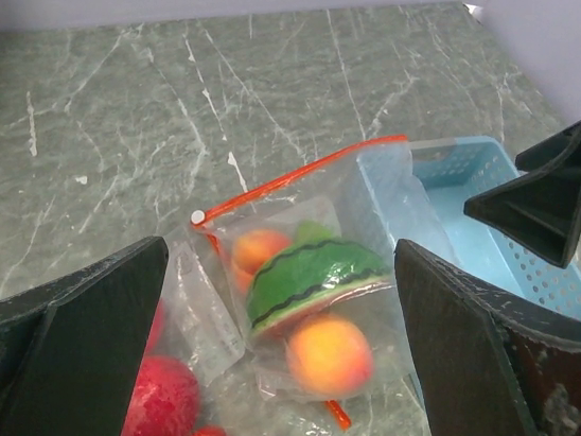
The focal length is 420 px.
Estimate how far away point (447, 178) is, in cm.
58.2
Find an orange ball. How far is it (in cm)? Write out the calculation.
Pixel: (331, 362)
Edges: (298, 325), (360, 388)
Size in pixels = sqrt((360 - 298)^2 + (388 - 325)^2) = 88 px
Real size ≈ 7.7 cm
Distance from the camera = focal length * real size / size in pixels = 420 * 7.7 / 88 = 36.8 cm
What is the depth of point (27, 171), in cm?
46.9
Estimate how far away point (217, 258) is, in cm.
46.3
